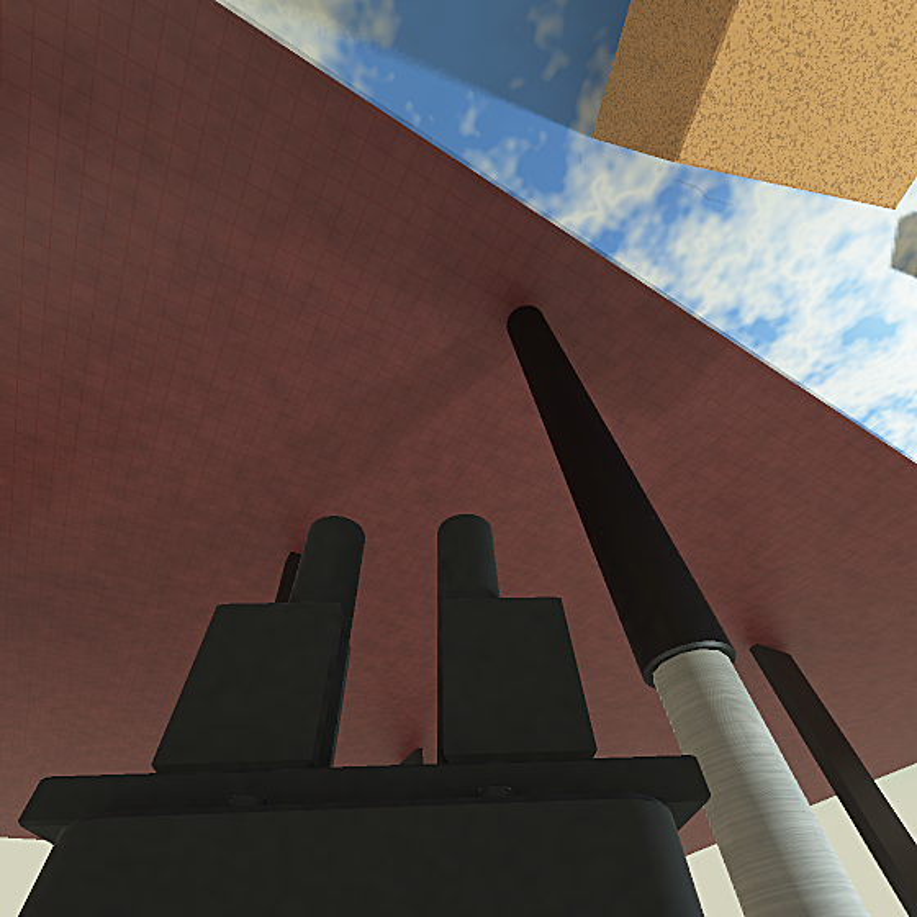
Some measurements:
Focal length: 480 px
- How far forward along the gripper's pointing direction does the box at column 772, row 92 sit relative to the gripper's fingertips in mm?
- 81 mm
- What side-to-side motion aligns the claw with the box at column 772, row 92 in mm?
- 104 mm right
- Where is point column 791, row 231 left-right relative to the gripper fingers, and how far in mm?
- 185 mm right
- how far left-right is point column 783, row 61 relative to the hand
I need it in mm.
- 104 mm right
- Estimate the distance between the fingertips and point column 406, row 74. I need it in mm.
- 184 mm
